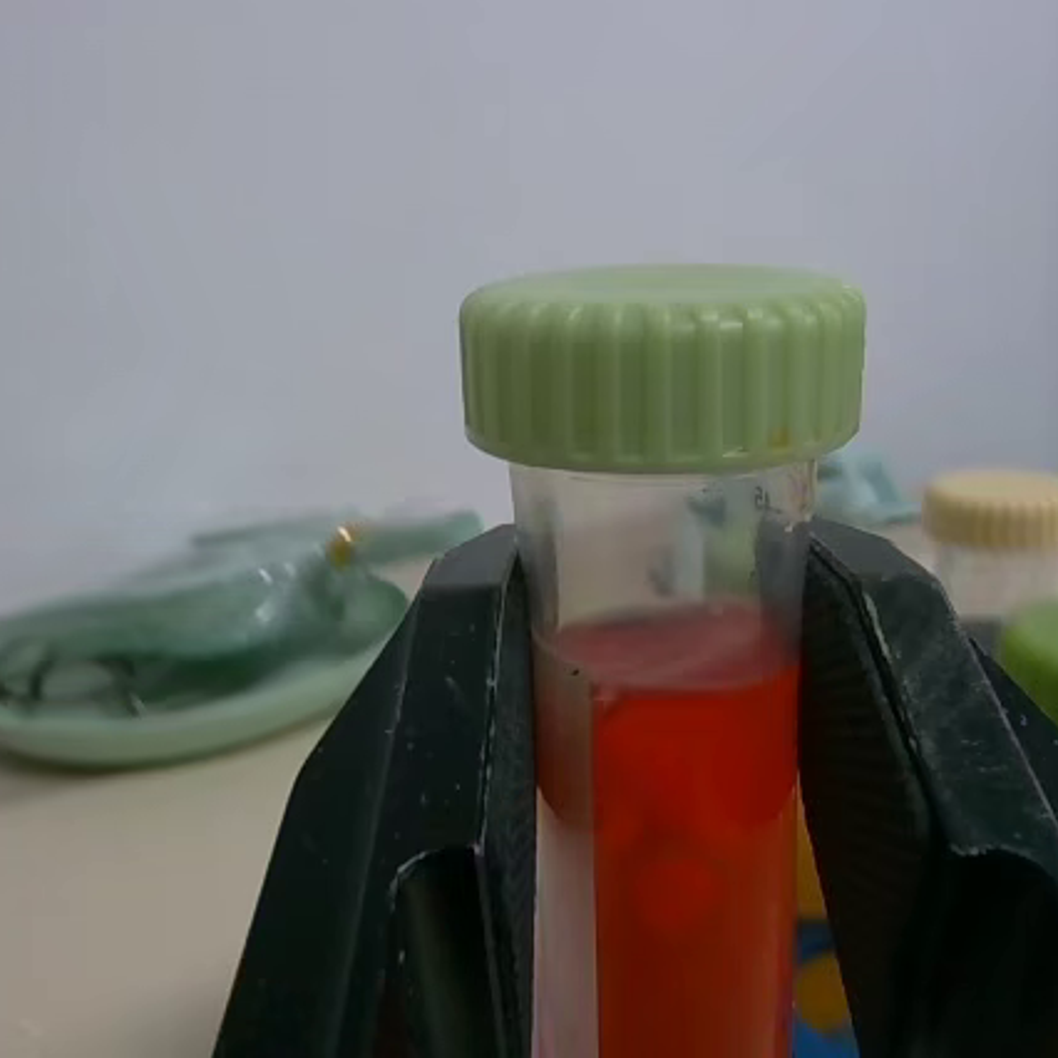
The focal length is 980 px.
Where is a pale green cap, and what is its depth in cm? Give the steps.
Position in the image: (676, 368)
Endpoints: (463, 370), (860, 370)
Apparent size = 860 - 463 = 397 px
True size ≈ 3.0 cm
Depth = focal length · true size / apparent size = 980 · 3.0 / 397 = 7.4 cm
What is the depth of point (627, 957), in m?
0.09
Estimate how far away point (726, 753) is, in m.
0.08
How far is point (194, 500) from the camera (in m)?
0.53
